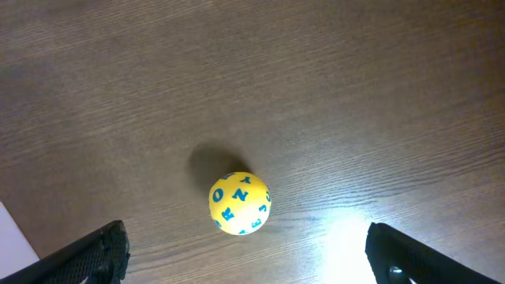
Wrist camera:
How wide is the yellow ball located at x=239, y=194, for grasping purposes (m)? 0.062 meters.
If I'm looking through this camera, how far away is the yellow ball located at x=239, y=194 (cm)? 24.8 centimeters.
